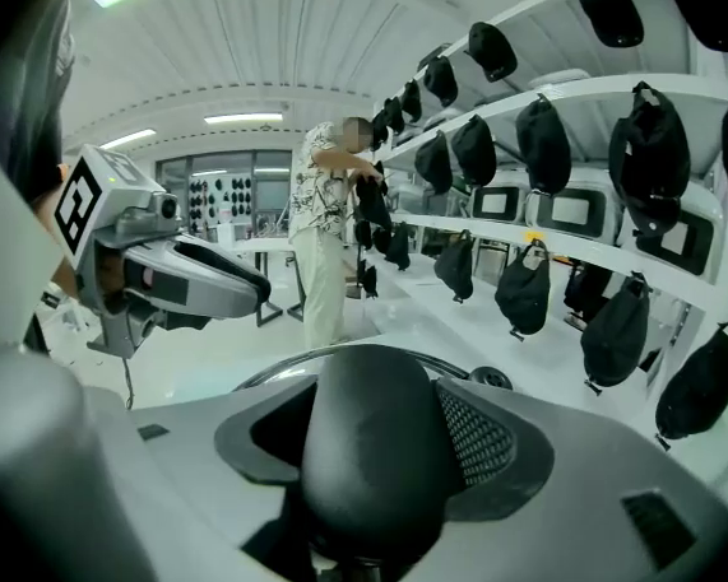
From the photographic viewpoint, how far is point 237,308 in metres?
0.124

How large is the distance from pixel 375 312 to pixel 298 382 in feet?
5.395

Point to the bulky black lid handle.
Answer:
[369, 475]

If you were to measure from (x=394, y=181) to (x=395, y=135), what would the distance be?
33.6 centimetres

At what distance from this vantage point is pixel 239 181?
147.12 inches

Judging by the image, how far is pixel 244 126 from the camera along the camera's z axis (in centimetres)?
291.2

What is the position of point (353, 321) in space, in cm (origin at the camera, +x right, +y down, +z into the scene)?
(-10.3, 30.5, 190.5)

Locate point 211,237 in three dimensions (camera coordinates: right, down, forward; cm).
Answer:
(-371.2, -125.4, 391.3)

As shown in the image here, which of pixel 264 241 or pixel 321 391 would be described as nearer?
pixel 321 391

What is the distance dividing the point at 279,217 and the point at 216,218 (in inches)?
63.56

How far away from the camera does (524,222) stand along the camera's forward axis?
569mm

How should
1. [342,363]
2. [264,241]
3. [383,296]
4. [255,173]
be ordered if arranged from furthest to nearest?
[255,173] → [383,296] → [264,241] → [342,363]

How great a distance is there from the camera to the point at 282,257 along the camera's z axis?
3.980 m

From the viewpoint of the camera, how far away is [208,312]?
0.373 ft

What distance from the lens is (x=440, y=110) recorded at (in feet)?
2.772

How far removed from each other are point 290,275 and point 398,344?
9.397 ft

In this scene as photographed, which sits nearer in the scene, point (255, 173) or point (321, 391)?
point (321, 391)

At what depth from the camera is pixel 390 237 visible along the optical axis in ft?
3.870
